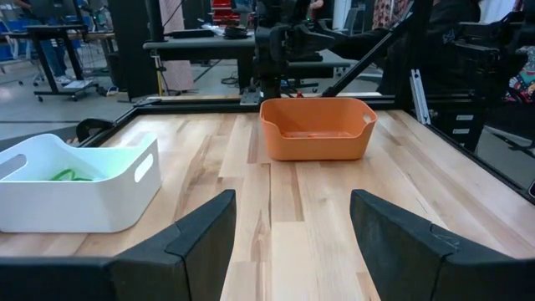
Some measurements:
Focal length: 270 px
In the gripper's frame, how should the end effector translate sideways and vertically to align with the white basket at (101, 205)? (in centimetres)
20.6 to the left / 10.8 down
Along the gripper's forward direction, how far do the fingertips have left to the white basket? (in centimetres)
17.5
